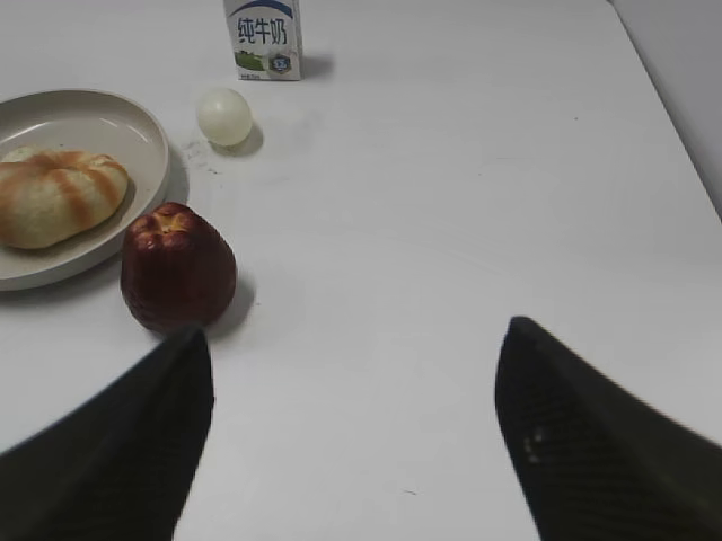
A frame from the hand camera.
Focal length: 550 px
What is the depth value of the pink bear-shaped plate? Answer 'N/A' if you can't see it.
N/A

Does this frame include the plate?
Yes.

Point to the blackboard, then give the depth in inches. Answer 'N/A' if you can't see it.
N/A

farther from camera: point (172,191) or the croissant? Answer 'N/A' if you can't see it.
Point (172,191).

Work out how far point (366,65) is from the camera's viewpoint.
23.5 inches.

